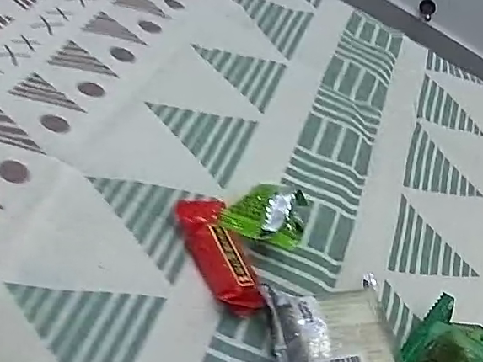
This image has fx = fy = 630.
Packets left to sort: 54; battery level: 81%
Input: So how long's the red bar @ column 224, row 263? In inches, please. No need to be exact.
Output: ~3 in
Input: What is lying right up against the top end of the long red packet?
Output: A small, shiny bright green wrapper is next to the top end of the red packet.
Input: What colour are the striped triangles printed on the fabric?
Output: The striped triangles are a muted grey-green.
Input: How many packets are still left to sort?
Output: There are 54 packets left to sort.
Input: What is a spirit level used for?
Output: A spirit level is used to check whether a surface is perfectly horizontal or vertical.
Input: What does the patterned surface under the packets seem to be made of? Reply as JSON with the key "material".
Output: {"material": "fabric"}
